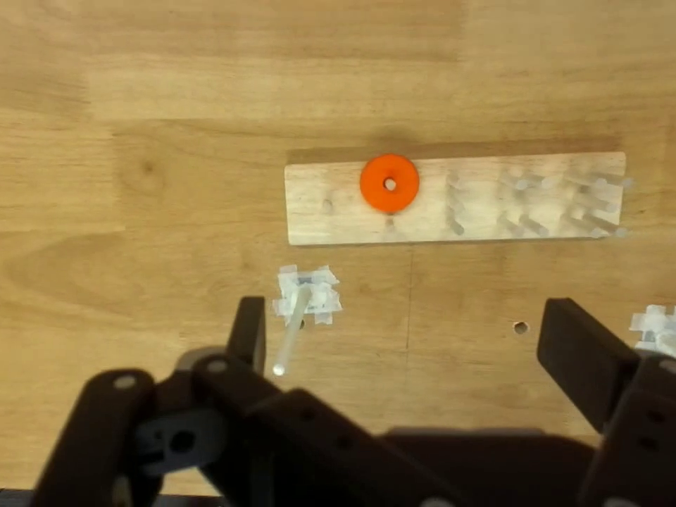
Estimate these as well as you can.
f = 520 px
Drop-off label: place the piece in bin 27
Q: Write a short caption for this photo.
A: Robot gripper above a tabletop peg toy
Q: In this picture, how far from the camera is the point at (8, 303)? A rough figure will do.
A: roughly 38cm
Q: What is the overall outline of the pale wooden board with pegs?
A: It is a long, narrow rectangle.
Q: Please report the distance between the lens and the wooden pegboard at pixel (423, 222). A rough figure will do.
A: roughly 36cm
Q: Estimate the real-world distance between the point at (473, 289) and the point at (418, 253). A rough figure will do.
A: roughly 5cm
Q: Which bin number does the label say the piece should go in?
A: The label says it should go in bin 27.
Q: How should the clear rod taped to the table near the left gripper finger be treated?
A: Avoid bumping or bending it
